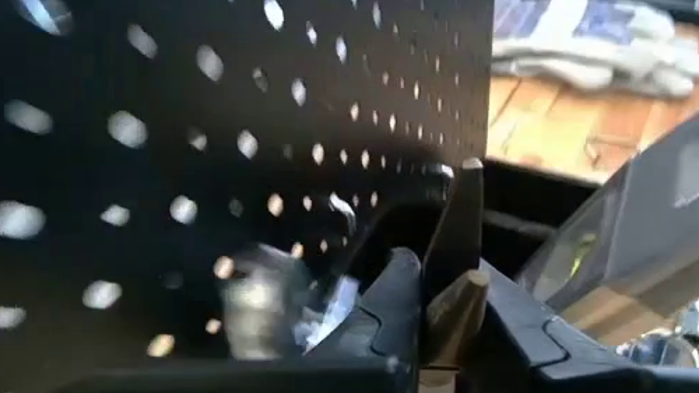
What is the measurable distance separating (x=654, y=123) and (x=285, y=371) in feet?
1.542

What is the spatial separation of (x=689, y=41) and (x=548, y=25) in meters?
0.149

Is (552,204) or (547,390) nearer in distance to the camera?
(547,390)

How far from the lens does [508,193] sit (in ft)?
0.962

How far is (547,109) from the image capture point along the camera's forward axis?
436 millimetres

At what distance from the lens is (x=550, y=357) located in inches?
2.32

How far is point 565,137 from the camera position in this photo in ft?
1.329

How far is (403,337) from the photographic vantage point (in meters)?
0.066

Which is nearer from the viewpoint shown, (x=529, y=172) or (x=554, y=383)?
(x=554, y=383)

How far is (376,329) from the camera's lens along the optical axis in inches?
2.68

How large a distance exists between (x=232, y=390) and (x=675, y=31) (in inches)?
24.68

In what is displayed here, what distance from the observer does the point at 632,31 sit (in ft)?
1.472

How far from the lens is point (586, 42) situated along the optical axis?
448 mm

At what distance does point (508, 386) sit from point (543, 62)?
0.460 meters

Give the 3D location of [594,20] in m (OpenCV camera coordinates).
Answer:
(0.272, -0.195, 0.478)

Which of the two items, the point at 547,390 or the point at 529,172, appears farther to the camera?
the point at 529,172

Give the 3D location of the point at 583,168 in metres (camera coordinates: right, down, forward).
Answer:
(0.204, -0.024, 0.377)

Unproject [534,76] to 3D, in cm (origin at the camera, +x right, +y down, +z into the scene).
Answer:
(19.9, -12.9, 47.0)

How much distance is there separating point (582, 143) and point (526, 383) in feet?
1.287

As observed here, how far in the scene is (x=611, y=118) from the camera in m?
0.413
